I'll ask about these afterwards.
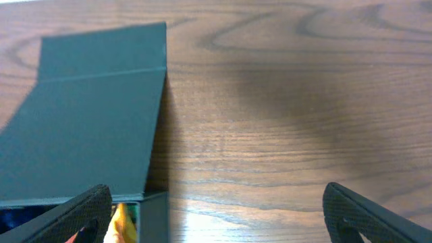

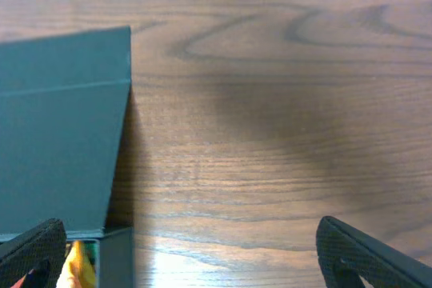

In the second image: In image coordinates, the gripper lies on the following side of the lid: right.
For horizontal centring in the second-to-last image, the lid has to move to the right.
